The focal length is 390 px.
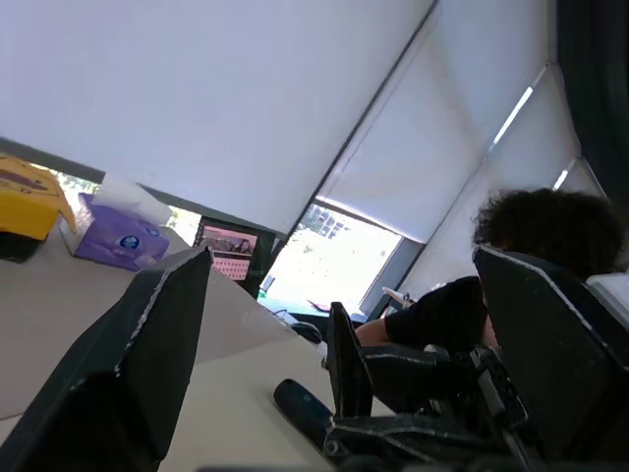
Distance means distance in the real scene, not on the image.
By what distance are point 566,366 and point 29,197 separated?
1.631ft

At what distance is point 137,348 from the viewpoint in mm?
62

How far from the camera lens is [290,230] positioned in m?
1.284

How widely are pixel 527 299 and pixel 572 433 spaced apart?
2.5 cm

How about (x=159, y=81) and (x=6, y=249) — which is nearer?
(x=6, y=249)

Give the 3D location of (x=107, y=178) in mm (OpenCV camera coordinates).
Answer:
(-299, -82, 555)

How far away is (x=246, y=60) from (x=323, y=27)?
0.837ft

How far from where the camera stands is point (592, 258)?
1.996 ft

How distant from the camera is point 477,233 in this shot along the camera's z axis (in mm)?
747

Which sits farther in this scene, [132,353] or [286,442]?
[286,442]

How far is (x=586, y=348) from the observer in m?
0.063

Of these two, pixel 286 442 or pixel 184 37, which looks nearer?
pixel 286 442

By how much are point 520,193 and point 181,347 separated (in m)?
0.730

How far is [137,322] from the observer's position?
0.064 metres

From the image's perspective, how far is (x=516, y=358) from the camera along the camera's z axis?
0.084 metres

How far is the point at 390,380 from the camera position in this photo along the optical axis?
193mm

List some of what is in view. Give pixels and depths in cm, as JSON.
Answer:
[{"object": "person", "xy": [550, 246], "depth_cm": 62.5}]

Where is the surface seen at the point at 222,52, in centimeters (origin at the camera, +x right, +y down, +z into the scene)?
(-20.7, -40.9, 86.2)
